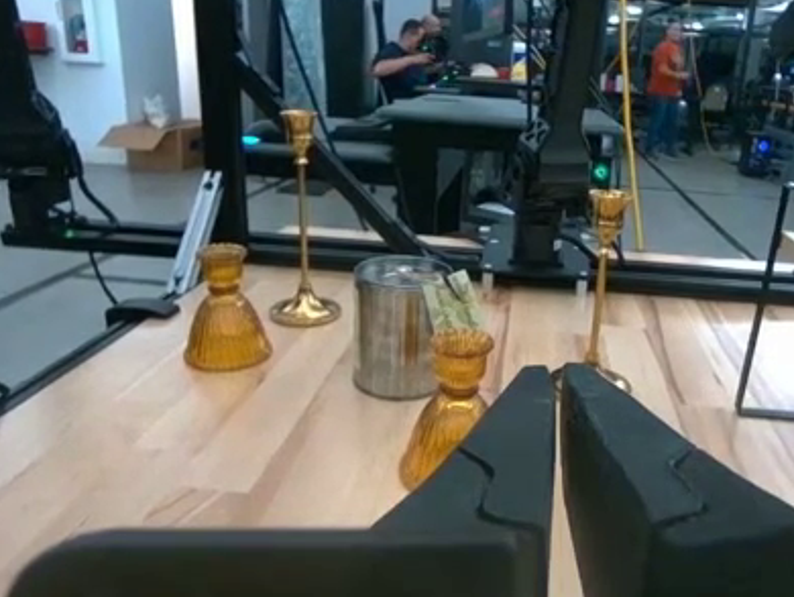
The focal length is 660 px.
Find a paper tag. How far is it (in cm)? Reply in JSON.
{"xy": [452, 304], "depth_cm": 46.8}
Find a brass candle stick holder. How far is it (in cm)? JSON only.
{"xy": [611, 202], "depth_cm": 47.9}
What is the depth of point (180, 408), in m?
0.468
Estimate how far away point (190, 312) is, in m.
0.635
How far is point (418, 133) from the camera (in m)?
1.213
